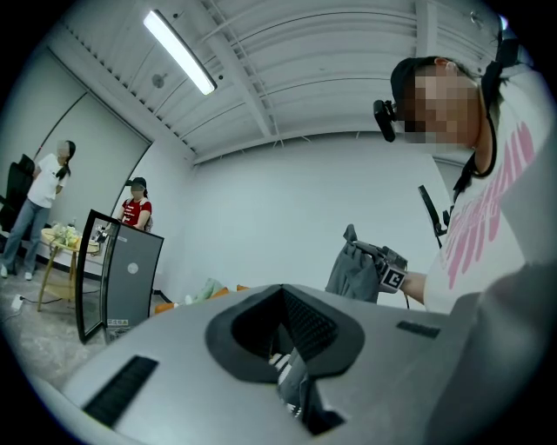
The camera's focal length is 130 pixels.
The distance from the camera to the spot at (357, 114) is 103.3 centimeters.
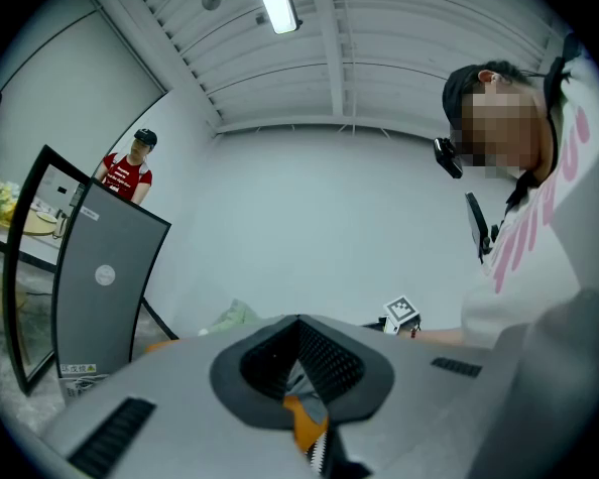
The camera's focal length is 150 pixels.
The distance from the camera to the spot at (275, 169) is 127.2 centimeters.
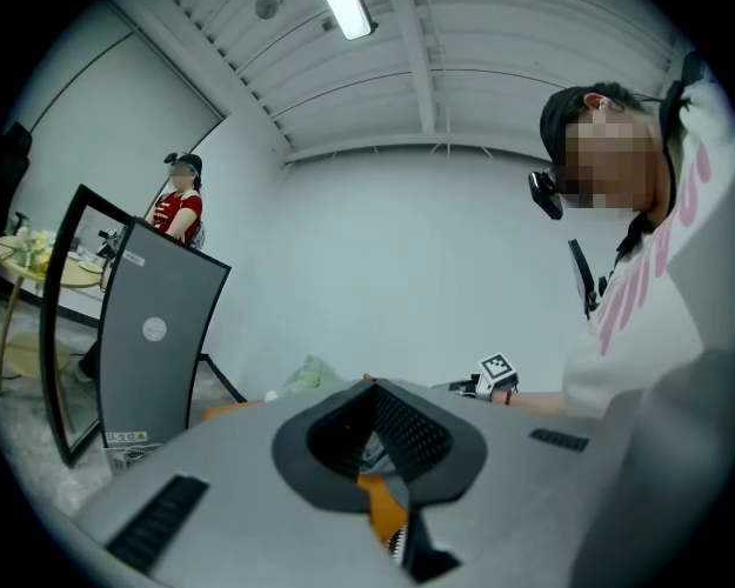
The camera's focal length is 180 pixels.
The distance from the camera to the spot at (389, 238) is 105.4 centimeters.
